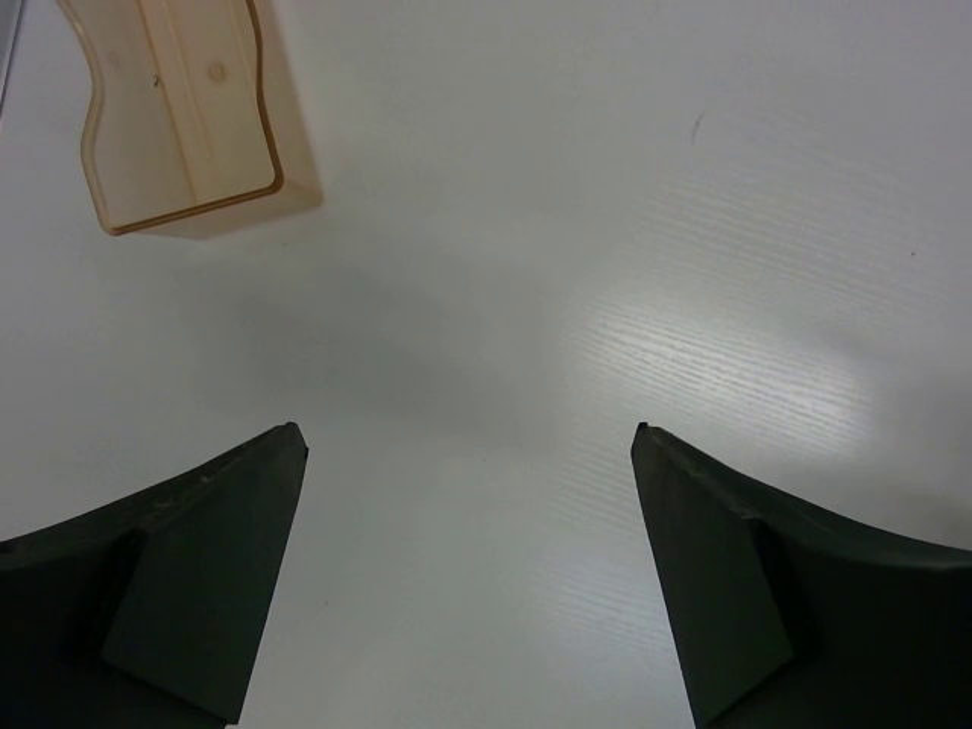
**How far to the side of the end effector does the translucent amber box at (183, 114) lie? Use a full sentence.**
The left/right gap between the gripper fingers and the translucent amber box at (183, 114) measures 148 mm left.

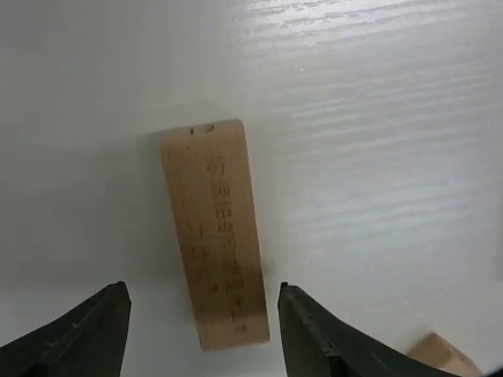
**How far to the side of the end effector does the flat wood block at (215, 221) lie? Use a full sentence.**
The left/right gap between the gripper fingers and the flat wood block at (215, 221) measures 5 mm right.

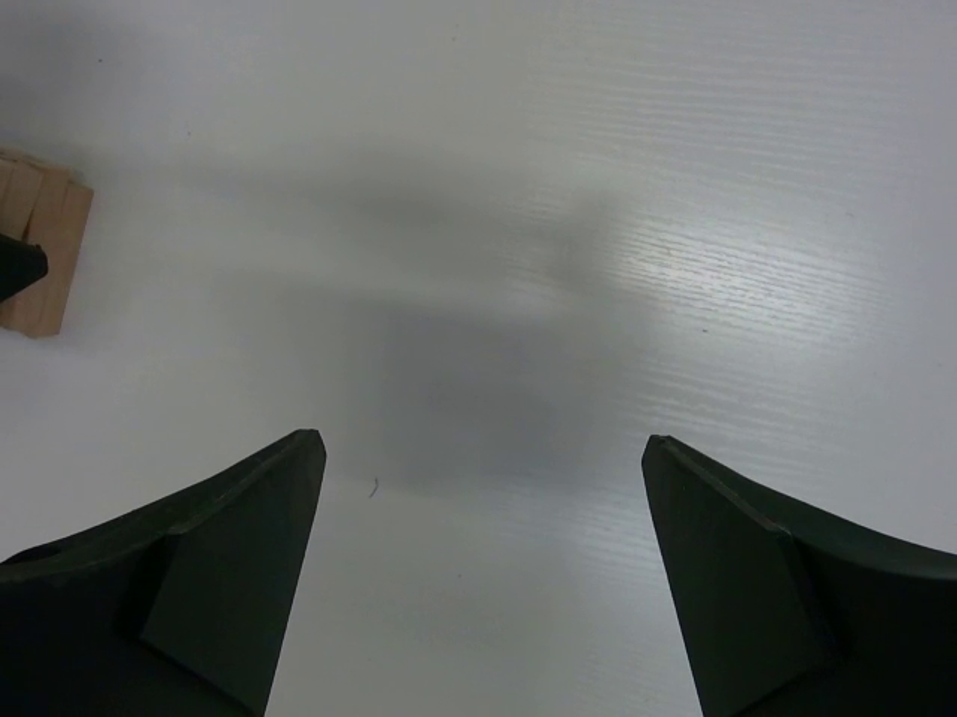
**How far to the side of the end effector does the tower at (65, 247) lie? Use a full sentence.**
The left/right gap between the gripper fingers and the tower at (65, 247) measures 191 mm left.

